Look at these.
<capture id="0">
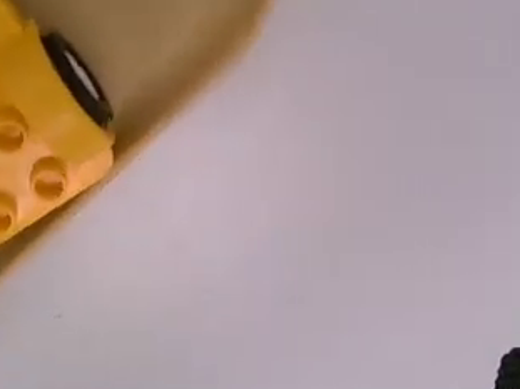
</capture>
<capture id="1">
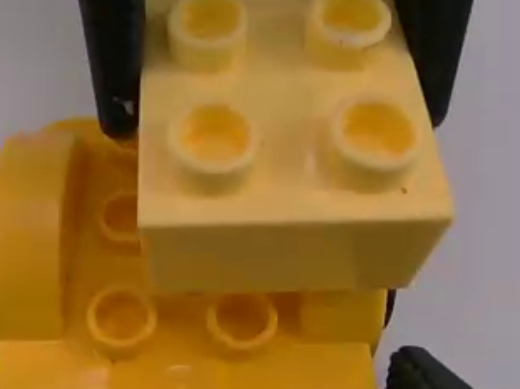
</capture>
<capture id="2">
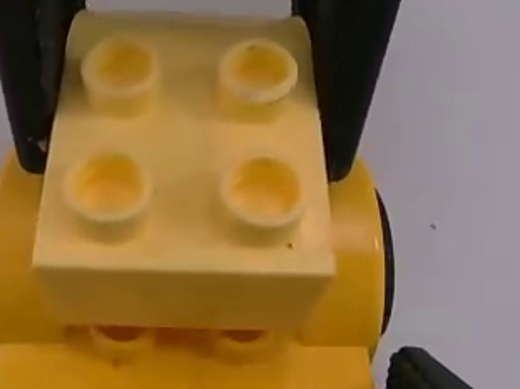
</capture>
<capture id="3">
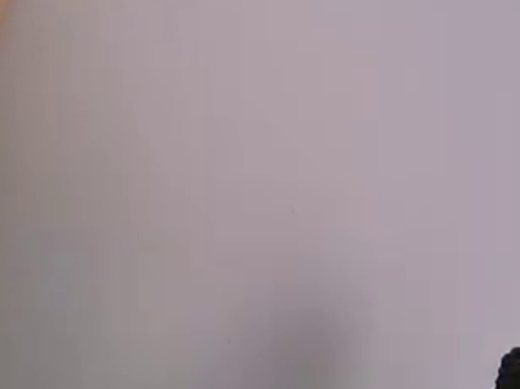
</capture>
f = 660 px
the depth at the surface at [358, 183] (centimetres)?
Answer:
14.1
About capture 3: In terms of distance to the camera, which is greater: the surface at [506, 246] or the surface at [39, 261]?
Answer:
surface at [506, 246]
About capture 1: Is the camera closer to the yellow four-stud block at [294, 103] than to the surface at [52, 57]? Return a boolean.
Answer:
true
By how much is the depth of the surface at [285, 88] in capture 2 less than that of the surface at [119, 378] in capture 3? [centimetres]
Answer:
3.9
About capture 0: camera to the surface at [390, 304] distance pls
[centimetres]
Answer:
23.6
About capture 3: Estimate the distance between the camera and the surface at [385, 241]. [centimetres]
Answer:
14.1
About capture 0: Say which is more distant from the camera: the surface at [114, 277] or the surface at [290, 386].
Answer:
surface at [290, 386]
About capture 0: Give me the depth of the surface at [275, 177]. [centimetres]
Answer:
20.3
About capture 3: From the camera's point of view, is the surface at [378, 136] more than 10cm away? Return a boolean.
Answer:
true
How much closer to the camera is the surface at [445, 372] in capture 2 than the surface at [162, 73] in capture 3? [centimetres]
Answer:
4.3
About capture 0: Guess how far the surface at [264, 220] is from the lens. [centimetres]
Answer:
20.9
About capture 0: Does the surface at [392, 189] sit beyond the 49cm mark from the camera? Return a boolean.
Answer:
false
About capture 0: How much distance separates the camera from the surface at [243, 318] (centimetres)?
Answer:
22.3
